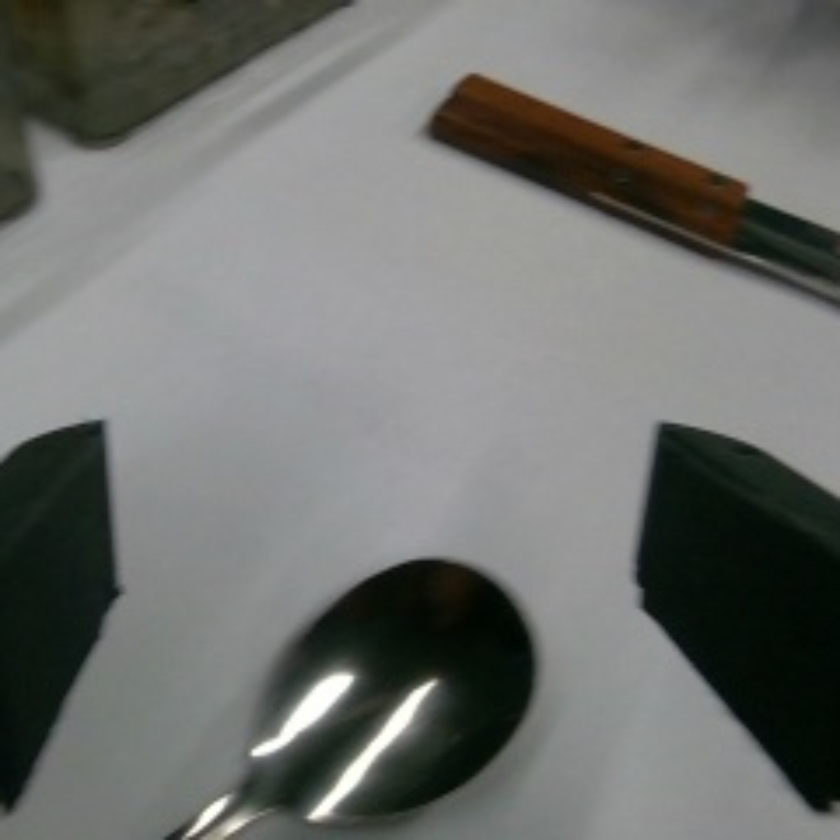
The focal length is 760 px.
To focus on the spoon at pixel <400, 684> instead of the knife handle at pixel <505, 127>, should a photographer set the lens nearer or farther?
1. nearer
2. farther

1. nearer

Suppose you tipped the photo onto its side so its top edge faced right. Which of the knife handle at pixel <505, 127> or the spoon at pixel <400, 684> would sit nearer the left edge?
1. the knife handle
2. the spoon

2. the spoon

